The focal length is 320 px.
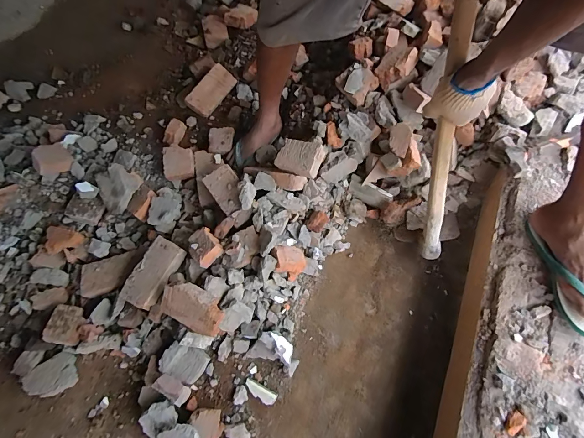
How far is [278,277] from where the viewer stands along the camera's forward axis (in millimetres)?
846

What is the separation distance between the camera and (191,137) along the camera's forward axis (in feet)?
3.453

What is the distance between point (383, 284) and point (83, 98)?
44.25 inches

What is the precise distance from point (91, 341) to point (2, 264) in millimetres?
329

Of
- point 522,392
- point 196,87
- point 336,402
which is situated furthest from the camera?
point 196,87

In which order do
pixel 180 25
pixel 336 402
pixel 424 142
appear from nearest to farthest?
pixel 336 402 < pixel 424 142 < pixel 180 25

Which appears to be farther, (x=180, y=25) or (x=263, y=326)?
(x=180, y=25)

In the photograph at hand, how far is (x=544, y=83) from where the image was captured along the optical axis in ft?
2.753

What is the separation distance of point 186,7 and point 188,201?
78.6 cm

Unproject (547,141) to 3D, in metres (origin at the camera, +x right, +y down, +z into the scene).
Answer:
(0.627, -0.190, 0.792)

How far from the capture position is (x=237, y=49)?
113.0 centimetres

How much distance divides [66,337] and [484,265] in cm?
101.4

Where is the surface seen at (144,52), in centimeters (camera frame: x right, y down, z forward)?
(-52.4, -59.2, 114.4)

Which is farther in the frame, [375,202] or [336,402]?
[375,202]

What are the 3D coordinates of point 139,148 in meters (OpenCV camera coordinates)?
(-0.485, -0.226, 1.027)

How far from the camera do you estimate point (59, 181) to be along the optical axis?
0.901 metres

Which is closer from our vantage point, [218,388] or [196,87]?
[218,388]

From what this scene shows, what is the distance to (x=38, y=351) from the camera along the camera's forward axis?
0.779 metres

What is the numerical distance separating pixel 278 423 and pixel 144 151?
86.6 centimetres

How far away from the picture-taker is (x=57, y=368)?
77.0 centimetres

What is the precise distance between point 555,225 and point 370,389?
548 millimetres

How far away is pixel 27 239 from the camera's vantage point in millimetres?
867

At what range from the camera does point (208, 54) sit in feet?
3.691
